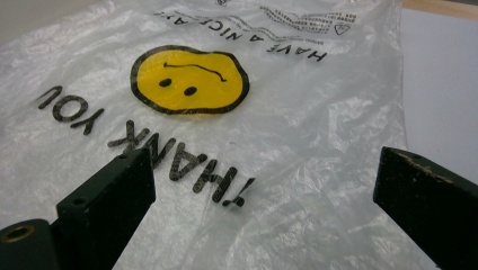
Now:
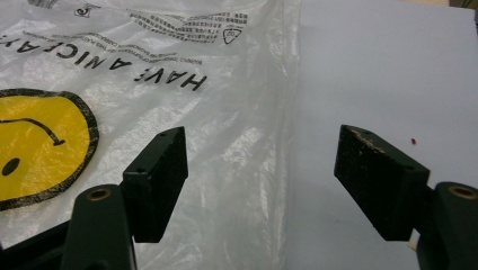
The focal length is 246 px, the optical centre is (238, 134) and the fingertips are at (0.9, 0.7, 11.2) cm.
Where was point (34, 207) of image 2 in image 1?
[211, 116]
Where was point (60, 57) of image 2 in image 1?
[210, 29]
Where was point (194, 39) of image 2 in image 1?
[308, 30]
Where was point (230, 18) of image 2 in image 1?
[341, 17]
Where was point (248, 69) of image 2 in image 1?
[360, 51]
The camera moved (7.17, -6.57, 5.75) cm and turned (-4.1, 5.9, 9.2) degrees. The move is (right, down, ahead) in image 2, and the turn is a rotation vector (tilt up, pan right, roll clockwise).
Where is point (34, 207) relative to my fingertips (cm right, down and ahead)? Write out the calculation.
Match in image 1: (211, 116)
Lens distortion: small
Corrected for the turn = (211, 116) rotated by (4.1, -5.9, -9.2) degrees = (181, 105)
Parallax in x = 181 - 34 = 147 px
Pixels from centre = 181 - 238 = -57 px
Depth = (focal length × move right - pixels from centre × move ahead) / parallax = (246 × 7.17 - (-57) × 5.75) / 147 = (1763.82 - (-327.75)) / 147 = 2091.57 / 147 = 14.2 cm
Right of the camera ≈ -11.9 cm
Down from the camera ≈ 4.3 cm
Offset = (right, down, depth) - fingertips = (-11.9, 4.3, 14.2) - (0.9, 0.7, 11.2) = (-12.8, 3.6, 3.0) cm
If I closed now, would that point be between the fingertips? no
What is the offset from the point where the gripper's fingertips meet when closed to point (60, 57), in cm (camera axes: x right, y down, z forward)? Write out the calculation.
Match in image 1: (210, 29)
Lens distortion: small
Corrected for the turn = (210, 29) rotated by (4.1, -5.9, -9.2) degrees = (164, 13)
Parallax in x = 164 - 60 = 104 px
Pixels from centre = 164 - 238 = -74 px
Depth = (focal length × move right - pixels from centre × move ahead) / parallax = (246 × 7.17 - (-74) × 5.75) / 104 = (1763.82 - (-425.5)) / 104 = 2189.32 / 104 = 21.1 cm
Right of the camera ≈ -15.5 cm
Down from the camera ≈ -6.7 cm
Offset = (right, down, depth) - fingertips = (-15.5, -6.7, 21.1) - (0.9, 0.7, 11.2) = (-16.4, -7.4, 9.9) cm
If I closed now, would that point be between the fingertips? no
